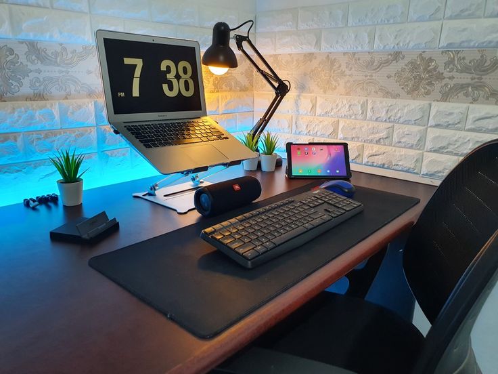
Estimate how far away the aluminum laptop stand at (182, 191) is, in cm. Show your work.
Endpoints: (133, 193), (225, 170)
True span ≈ 28.8 cm
Apparent span = √((225 - 133)² + (193 - 170)²) = 95 px
Focal length ≈ 380 px
Depth = focal length · true span / apparent span = 380 · 28.8 / 95 = 115.2 cm
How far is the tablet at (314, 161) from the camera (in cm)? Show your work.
Endpoints: (286, 161), (349, 161)
True span ≈ 22.5 cm
Apparent span = 349 - 286 = 63 px
Depth = focal length · true span / apparent span = 380 · 22.5 / 63 = 135.7 cm
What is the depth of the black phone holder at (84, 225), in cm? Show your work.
Endpoints: (51, 240), (117, 221)
True span ≈ 15.1 cm
Apparent span = √((117 - 51)² + (240 - 221)²) = 69 px
Depth = focal length · true span / apparent span = 380 · 15.1 / 69 = 83.2 cm
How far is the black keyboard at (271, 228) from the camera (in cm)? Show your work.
Endpoints: (221, 252), (354, 200)
True span ≈ 30.7 cm
Apparent span = √((354 - 221)² + (252 - 200)²) = 143 px
Depth = focal length · true span / apparent span = 380 · 30.7 / 143 = 81.6 cm
